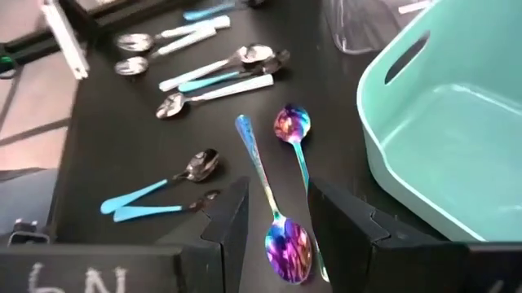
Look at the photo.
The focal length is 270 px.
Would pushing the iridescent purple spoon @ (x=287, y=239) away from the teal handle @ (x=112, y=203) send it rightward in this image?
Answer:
yes
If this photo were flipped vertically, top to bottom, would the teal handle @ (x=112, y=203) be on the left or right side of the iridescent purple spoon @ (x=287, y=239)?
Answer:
left
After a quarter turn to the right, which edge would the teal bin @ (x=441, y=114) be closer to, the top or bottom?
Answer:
bottom
